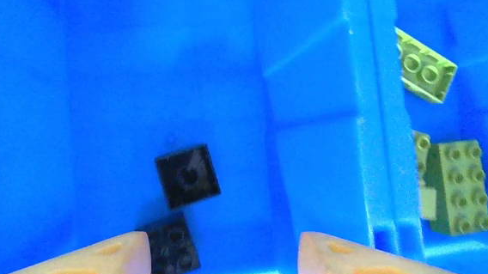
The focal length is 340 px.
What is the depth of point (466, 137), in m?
0.247
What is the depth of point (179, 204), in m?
0.200
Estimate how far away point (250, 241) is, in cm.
22.3
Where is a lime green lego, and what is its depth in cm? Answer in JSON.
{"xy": [455, 173], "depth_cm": 22.7}
